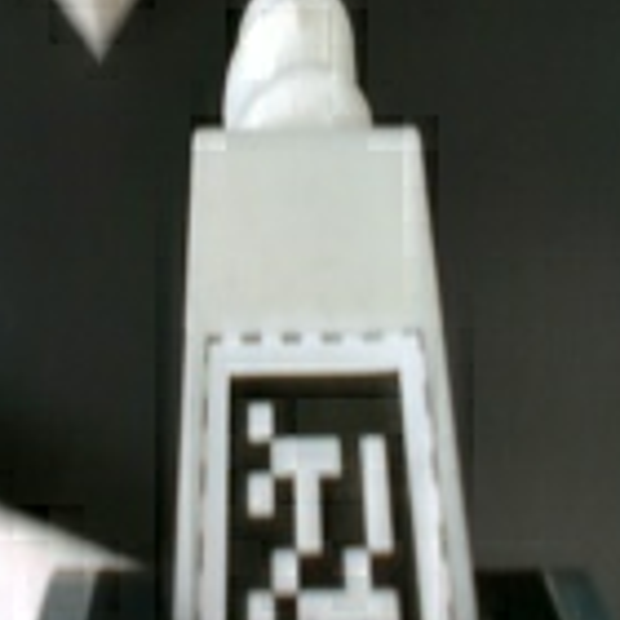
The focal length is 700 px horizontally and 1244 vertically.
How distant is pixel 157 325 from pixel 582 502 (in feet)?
0.47

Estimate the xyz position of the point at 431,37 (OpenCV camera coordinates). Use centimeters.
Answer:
(4.3, -5.5, 25.0)

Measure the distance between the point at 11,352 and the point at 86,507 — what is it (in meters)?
0.04

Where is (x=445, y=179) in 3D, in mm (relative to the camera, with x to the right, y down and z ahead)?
(47, -26, 244)

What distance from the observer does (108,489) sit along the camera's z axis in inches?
8.25

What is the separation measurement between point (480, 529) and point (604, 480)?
0.04 m

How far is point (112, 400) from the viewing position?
0.699 ft

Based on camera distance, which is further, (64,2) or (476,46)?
(476,46)

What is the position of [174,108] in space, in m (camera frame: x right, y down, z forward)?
(-0.045, -0.038, 0.228)

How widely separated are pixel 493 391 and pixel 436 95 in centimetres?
6.1

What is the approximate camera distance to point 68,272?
21.5 cm

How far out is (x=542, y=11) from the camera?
0.26m

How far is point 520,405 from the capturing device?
0.784 feet

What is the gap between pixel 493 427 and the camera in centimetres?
23.6

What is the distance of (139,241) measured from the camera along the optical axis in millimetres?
221

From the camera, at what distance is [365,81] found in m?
0.24

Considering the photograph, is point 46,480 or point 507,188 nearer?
point 46,480

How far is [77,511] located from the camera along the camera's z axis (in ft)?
0.68

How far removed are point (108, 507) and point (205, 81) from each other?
84mm

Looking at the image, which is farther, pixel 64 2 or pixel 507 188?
pixel 507 188

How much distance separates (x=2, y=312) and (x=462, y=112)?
158 millimetres
